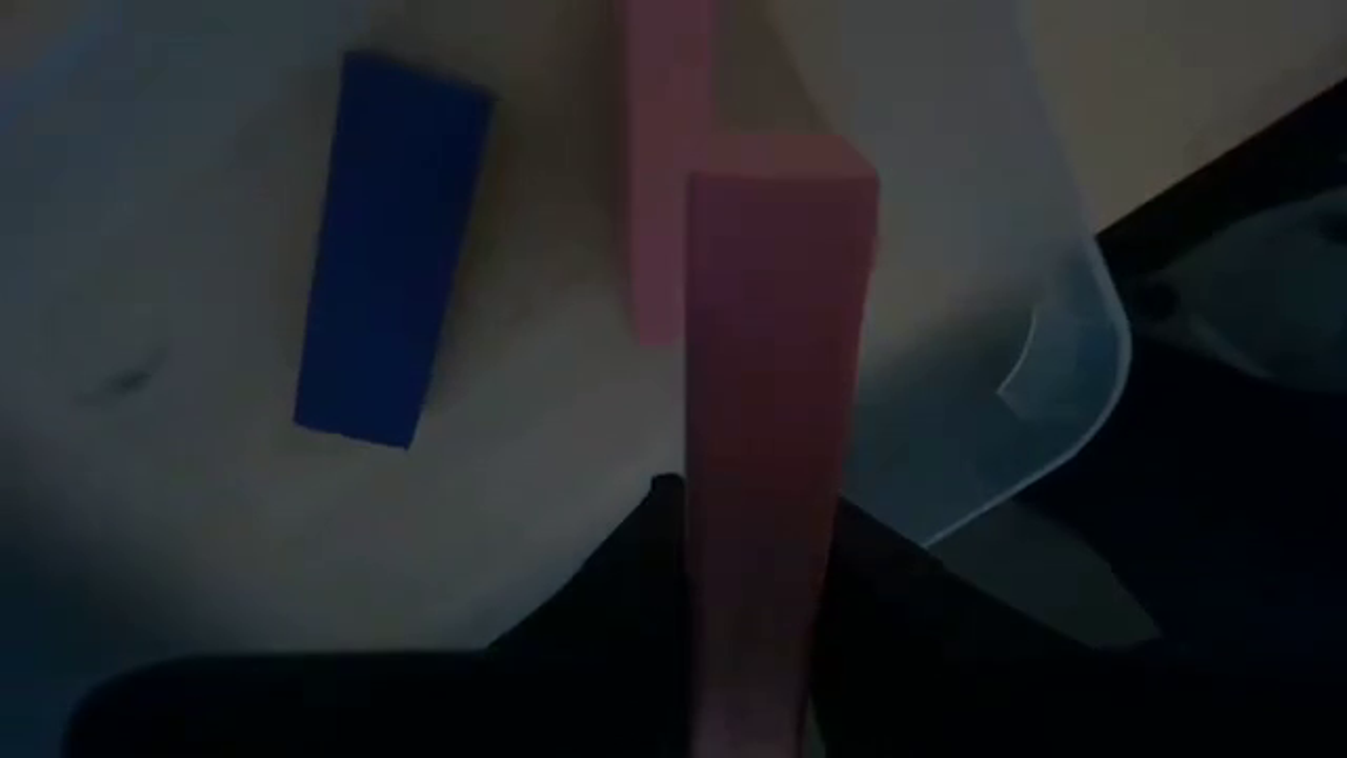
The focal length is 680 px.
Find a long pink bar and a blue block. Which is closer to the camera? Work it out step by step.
Long pink bar: pixel (783, 196), depth ≈ 5.2 cm
Blue block: pixel (413, 116), depth ≈ 12.1 cm
Compare the depths: 5.2 < 12.1
Answer: long pink bar
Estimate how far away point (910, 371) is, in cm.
18.5
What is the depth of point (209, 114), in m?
0.13
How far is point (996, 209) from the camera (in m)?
0.17
